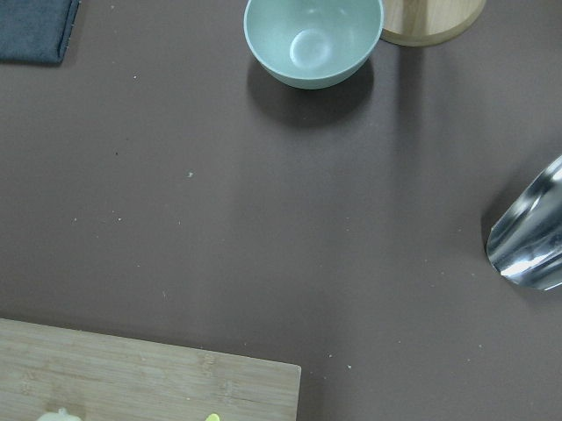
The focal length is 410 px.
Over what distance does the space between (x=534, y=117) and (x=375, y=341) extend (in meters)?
0.268

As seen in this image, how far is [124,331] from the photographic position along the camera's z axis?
1.318ft

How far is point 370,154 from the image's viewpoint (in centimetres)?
41.1

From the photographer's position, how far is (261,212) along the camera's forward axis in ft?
1.349

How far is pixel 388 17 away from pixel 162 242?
33.3cm

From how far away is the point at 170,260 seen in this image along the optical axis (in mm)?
412

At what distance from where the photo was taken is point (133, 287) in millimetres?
410

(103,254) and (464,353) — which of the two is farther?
(103,254)

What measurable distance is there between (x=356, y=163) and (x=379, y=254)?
9.4cm

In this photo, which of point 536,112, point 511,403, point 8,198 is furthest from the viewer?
point 8,198

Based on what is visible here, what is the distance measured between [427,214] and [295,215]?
0.417ft

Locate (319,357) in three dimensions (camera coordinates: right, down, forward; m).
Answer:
(0.034, 0.137, 0.375)

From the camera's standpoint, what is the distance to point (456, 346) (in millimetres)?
364

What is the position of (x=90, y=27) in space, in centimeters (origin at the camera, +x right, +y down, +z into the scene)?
(-22.8, -21.7, 48.4)

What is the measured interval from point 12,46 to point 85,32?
8.7cm

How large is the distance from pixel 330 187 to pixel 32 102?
1.180ft

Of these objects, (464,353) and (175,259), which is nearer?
(464,353)

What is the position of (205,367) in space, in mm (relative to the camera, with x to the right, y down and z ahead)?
(-70, 144, 371)

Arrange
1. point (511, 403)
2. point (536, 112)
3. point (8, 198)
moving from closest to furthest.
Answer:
point (511, 403) → point (536, 112) → point (8, 198)

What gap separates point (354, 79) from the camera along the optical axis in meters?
0.430

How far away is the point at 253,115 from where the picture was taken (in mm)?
435

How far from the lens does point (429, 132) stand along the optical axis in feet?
1.339

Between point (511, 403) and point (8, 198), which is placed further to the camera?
point (8, 198)
